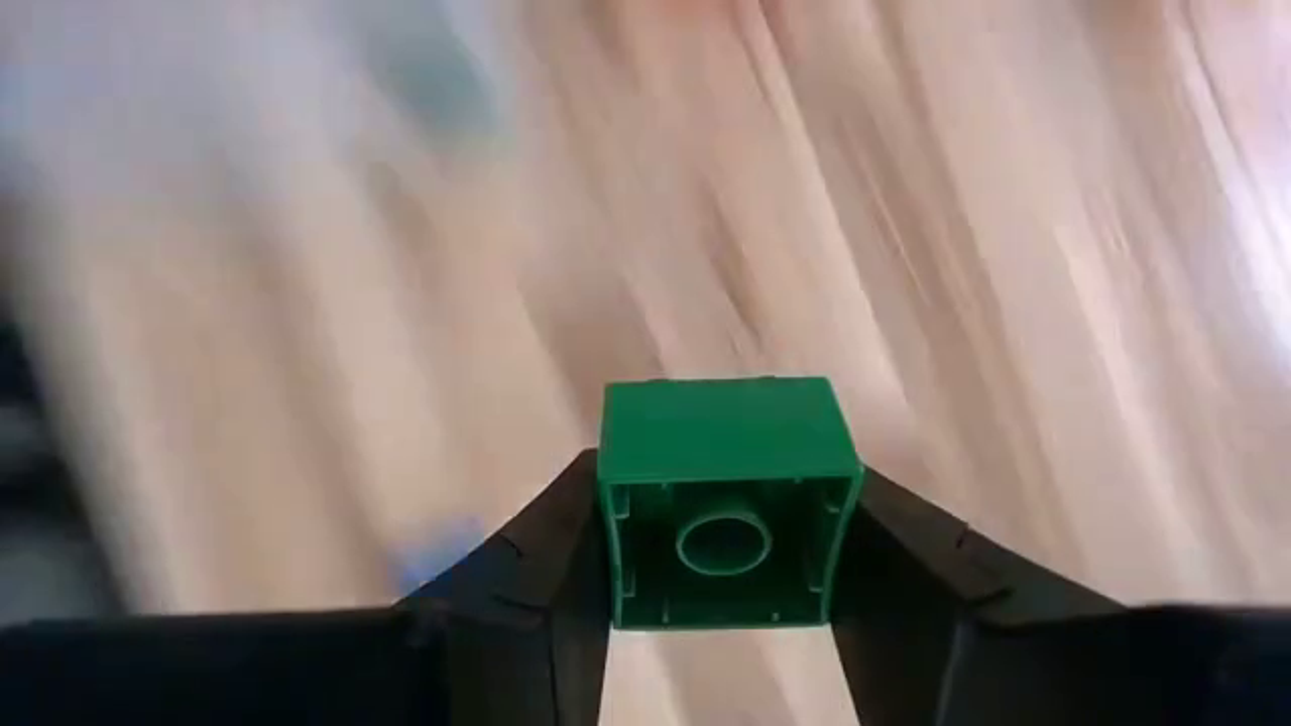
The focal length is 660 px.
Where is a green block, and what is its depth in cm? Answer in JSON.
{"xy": [721, 501], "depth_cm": 8.4}
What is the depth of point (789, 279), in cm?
27.4
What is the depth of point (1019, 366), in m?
0.277
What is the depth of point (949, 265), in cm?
27.7
